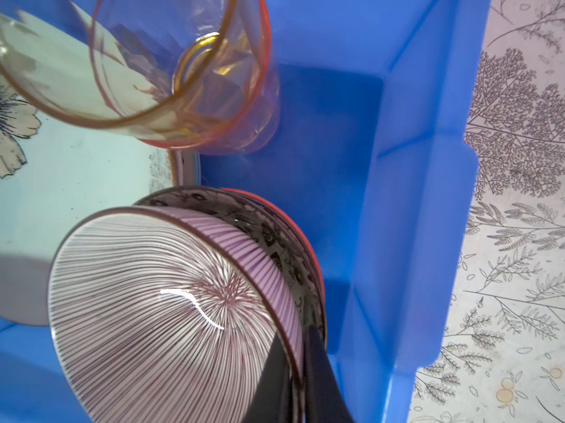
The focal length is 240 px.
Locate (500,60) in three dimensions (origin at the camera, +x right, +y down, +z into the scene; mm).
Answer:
(166, -108, 168)

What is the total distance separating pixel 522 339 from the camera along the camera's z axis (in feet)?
0.596

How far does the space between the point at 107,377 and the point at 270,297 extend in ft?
0.345

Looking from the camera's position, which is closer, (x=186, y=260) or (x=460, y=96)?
(x=460, y=96)

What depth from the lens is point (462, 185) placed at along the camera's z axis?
0.091 metres

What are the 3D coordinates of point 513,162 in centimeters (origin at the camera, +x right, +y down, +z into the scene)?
(18.0, -3.6, 17.2)

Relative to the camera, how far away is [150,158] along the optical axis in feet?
0.575

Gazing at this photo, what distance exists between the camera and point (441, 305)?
0.314 feet

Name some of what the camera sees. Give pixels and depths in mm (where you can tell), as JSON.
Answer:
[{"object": "purple-striped bowl", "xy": [167, 300], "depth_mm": 141}, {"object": "black-floral bowl", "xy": [278, 234]}, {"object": "pale green flower plate", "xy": [72, 190], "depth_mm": 191}]

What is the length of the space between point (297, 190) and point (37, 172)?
0.200 meters

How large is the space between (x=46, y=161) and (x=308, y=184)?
20.1 centimetres

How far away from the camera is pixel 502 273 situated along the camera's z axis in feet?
0.590

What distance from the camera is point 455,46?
8.7 centimetres

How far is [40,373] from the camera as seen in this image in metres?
0.153

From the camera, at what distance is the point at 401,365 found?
0.326 feet

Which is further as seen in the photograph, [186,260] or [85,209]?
[85,209]

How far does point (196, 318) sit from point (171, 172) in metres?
0.089

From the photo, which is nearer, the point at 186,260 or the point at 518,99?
the point at 186,260
